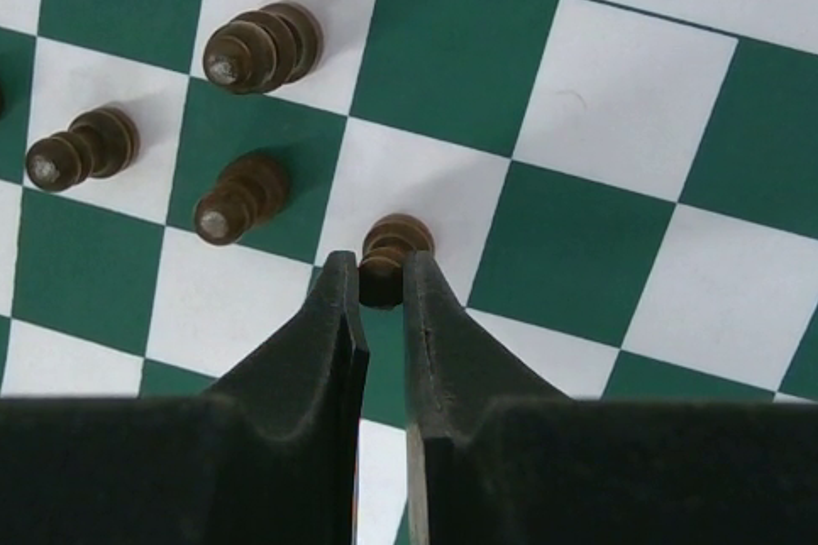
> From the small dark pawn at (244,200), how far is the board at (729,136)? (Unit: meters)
0.102 m
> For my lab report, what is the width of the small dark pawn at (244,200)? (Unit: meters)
0.013 m
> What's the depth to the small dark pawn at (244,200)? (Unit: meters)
0.152 m
